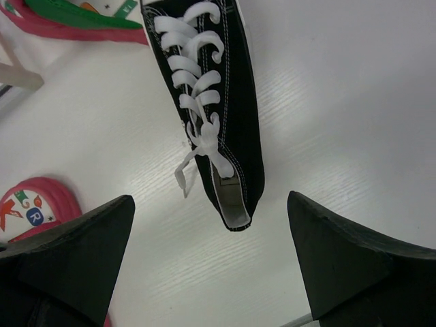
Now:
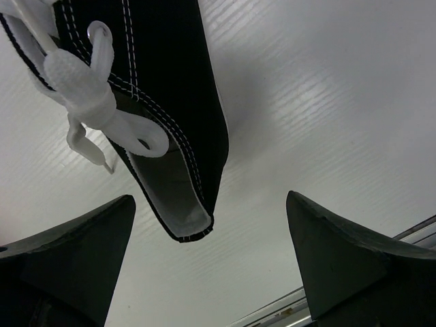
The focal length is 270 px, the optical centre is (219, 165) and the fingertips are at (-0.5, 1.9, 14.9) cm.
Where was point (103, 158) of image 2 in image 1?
[185, 185]
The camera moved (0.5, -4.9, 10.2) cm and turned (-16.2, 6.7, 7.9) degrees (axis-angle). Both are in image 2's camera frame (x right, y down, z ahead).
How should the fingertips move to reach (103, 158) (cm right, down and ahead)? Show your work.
In image 1: (185, 185)
Lens distortion: small
Corrected for the turn = (185, 185) rotated by (16.2, -6.7, -7.9) degrees = (149, 115)
Disparity in x = 149 - 103 = 46 px
Pixels from centre = 149 - 219 = -70 px
Depth = (focal length * move right - pixels from centre * move ahead) / disparity = (270 * 0.5 - (-70) * 10.2) / 46 = (135 - (-714)) / 46 = 849 / 46 = 18.5 cm
Right of the camera = (x - centre x) * depth / focal length = (103 - 219) * 18.5 / 270 = -7.9 cm
Down from the camera = (y - centre y) * depth / focal length = (158 - 165) * 18.5 / 270 = -0.5 cm
From the fingertips = (right, down, depth) - fingertips = (-7.9, -0.5, 18.5) - (-0.5, 1.9, 14.9) = (-7.4, -2.4, 3.6) cm
Between the fingers? no
